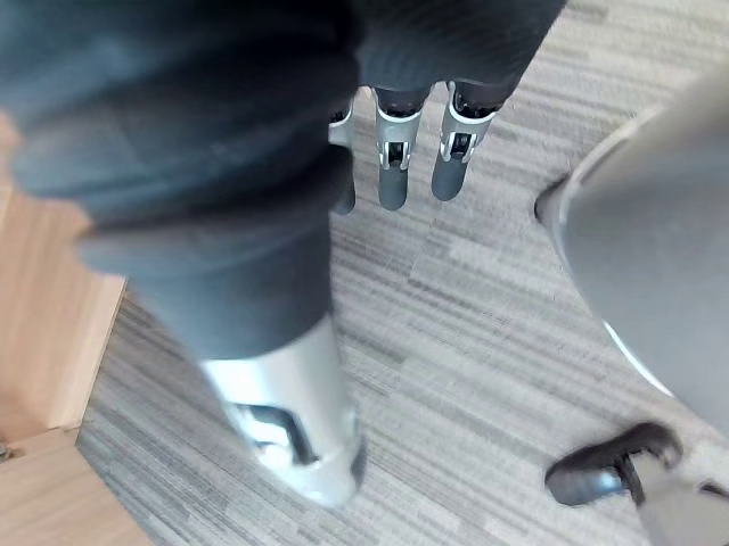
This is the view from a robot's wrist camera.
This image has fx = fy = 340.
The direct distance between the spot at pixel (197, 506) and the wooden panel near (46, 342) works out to 51.9 cm.
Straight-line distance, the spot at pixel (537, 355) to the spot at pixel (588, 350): 6.9 cm.
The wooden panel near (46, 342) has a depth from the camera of 80.7 cm.
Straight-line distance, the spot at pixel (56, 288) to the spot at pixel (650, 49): 120.8 cm.
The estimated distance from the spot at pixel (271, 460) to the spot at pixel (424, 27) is 8.2 cm.
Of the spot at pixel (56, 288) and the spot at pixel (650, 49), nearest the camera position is the spot at pixel (650, 49).
